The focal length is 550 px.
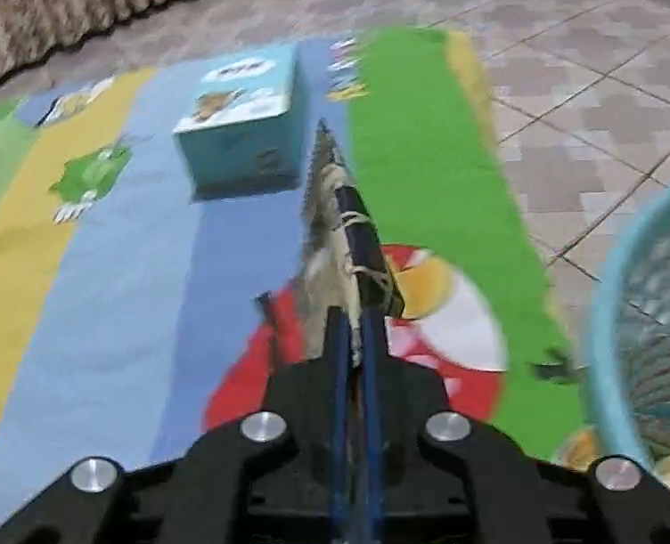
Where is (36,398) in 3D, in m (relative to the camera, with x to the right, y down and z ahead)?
(-0.151, 0.070, 0.247)

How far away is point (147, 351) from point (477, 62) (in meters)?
0.374

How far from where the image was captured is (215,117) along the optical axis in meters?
0.317

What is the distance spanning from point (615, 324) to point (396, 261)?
11.2 cm

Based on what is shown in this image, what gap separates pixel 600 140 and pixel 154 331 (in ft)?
3.566

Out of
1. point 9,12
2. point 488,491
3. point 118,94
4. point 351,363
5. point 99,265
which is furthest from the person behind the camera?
point 9,12

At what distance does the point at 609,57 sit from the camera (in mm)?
1310

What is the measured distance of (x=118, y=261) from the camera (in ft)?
1.019

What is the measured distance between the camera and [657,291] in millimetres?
278

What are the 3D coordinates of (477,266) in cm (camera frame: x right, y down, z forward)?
(6.9, -0.2, 26.2)

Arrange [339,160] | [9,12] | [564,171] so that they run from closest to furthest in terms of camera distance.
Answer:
[339,160] → [564,171] → [9,12]

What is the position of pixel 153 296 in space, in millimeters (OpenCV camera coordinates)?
(-97, 16, 285)

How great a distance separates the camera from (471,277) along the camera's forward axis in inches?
10.14

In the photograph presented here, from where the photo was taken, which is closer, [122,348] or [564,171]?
[122,348]

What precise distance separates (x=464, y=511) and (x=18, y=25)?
98.59 inches

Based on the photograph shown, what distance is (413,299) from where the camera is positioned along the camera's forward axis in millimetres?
256

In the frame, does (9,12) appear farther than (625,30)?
Yes

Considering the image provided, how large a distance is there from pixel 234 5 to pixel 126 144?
1973mm

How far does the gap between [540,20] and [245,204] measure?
5.204 feet

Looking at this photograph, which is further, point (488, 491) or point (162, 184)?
point (162, 184)

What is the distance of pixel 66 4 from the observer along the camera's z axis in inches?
76.91

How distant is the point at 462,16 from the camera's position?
1633 millimetres

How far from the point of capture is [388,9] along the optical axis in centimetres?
176.2
